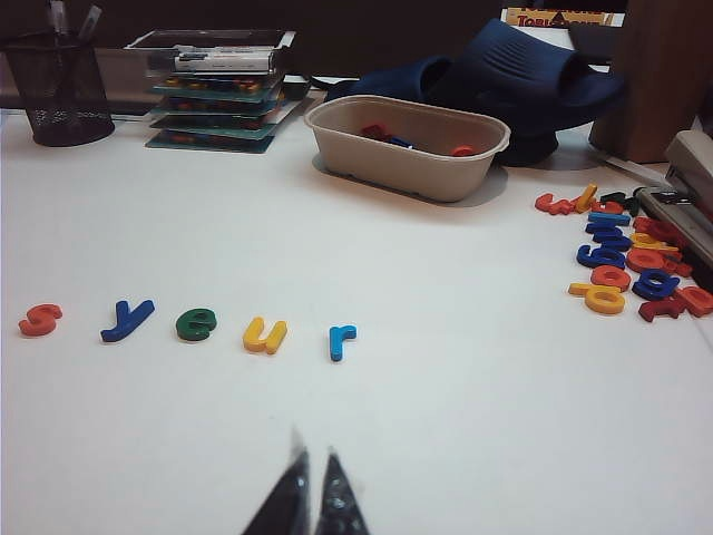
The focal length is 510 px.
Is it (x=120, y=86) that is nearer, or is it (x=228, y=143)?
(x=228, y=143)

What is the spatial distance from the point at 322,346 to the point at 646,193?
0.32 m

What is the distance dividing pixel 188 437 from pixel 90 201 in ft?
0.93

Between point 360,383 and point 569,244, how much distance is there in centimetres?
21.6

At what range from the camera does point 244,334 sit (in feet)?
0.98

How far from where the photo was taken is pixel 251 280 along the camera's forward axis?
353mm

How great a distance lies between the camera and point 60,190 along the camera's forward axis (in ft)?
1.51

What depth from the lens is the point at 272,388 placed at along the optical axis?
27.4 centimetres

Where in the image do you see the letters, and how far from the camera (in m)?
[196,326], 0.310 m

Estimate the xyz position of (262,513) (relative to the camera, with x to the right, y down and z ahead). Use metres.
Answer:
(-0.043, 0.106, 0.217)

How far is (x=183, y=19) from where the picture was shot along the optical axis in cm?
66.5

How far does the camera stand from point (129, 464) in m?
0.24

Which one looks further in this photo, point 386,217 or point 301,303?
point 386,217

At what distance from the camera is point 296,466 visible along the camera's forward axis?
23.6 centimetres

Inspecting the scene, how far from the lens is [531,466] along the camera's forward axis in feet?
0.78

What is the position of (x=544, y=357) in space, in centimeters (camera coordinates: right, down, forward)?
(10.6, 5.3, 29.6)

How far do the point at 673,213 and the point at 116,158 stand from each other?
0.52m

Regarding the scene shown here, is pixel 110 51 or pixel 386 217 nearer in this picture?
pixel 386 217
